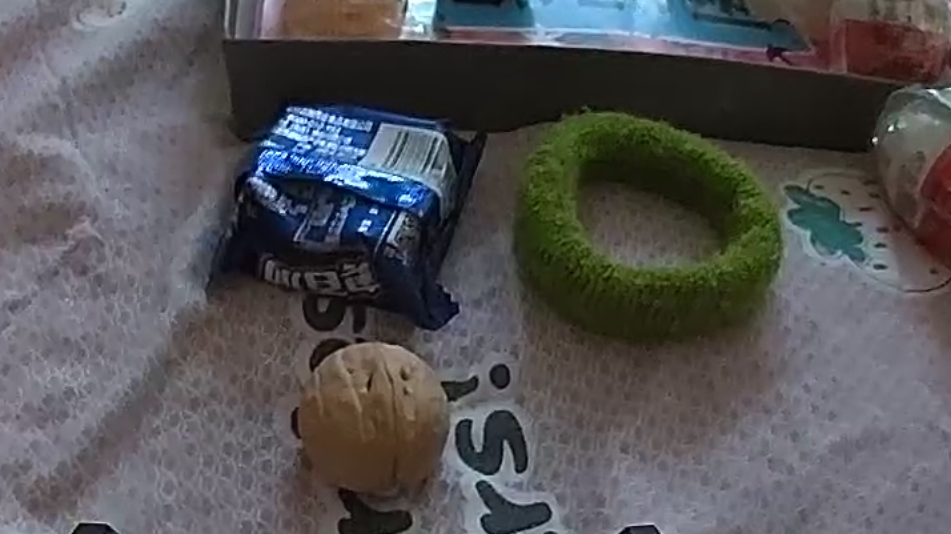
[request] If you cropped rows off the top of the photo one at a time, which of the walnut or the blue snack packet seen at (349, 216) would disappear first?
[reply] the blue snack packet
[request] If the photo were rotated 90 degrees clockwise, which would be further right: the blue snack packet seen at (349, 216) or the walnut?
[reply] the blue snack packet
